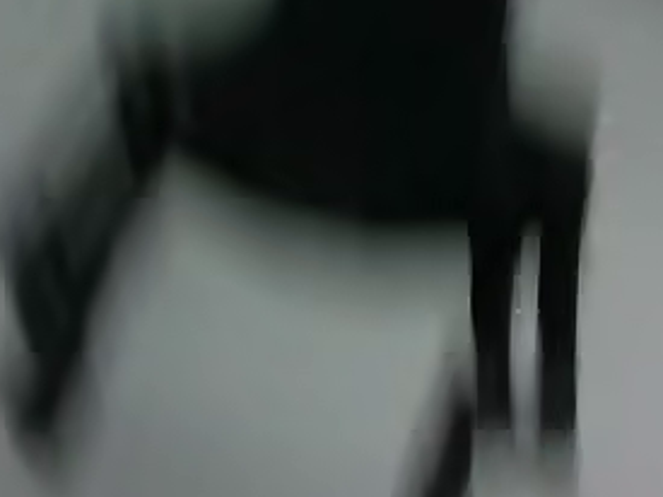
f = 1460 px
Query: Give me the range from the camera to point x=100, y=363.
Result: 423 mm.
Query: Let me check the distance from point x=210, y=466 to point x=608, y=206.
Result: 192 mm.
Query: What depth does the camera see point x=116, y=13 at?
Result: 535 mm.
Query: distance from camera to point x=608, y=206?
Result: 531 mm.
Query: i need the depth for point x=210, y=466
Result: 410 mm.
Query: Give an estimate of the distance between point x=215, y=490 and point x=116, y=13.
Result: 206 mm.
